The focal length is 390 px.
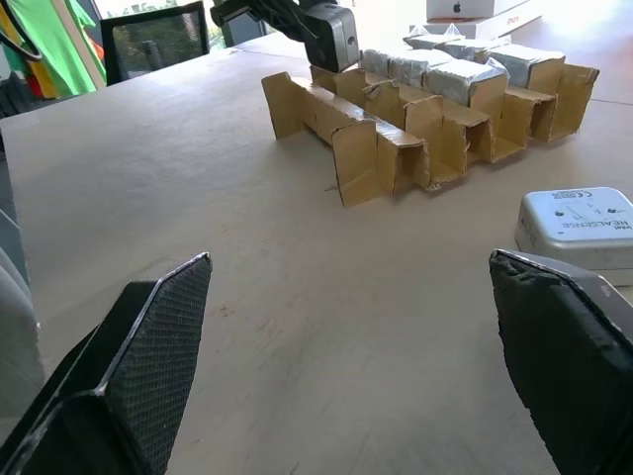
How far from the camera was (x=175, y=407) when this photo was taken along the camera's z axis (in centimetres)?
7.5

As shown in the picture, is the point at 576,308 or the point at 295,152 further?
the point at 295,152

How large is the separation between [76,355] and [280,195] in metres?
0.21

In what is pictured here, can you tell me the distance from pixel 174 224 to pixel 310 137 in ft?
0.46

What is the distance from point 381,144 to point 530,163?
0.322ft

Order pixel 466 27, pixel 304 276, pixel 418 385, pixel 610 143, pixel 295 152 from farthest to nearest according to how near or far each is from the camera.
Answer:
pixel 466 27 > pixel 295 152 > pixel 610 143 > pixel 304 276 > pixel 418 385

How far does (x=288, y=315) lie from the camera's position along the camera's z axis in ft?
0.58

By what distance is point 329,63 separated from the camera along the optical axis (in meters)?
0.30

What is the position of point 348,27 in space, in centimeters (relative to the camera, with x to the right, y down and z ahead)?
(2.8, -15.8, 29.4)

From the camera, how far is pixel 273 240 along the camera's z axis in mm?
222

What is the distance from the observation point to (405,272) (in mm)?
183

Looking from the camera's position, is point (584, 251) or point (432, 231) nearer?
point (584, 251)

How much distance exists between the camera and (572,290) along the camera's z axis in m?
0.07

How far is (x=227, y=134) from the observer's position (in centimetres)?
37.9

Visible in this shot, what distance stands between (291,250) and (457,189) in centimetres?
10.5

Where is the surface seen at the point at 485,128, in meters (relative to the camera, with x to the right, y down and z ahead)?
(0.104, -0.064, 0.231)

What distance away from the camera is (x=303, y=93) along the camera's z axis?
316 mm

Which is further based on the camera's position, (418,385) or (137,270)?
(137,270)

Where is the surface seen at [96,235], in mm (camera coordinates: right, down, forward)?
(-149, -1, 269)

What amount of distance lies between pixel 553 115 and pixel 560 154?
2.5cm

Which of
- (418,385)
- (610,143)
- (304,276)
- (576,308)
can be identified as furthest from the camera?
(610,143)

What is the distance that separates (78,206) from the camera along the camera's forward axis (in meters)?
0.31

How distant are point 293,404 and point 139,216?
0.646 feet
